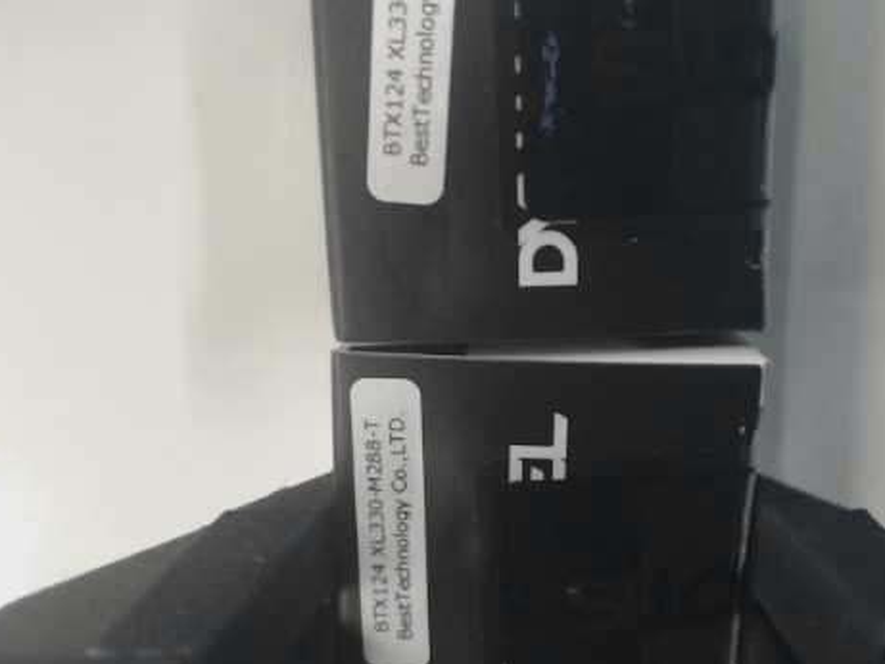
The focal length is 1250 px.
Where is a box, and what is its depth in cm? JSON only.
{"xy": [548, 164], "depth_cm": 15.3}
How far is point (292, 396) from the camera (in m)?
0.187
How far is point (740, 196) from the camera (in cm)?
13.3
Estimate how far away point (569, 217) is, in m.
0.153
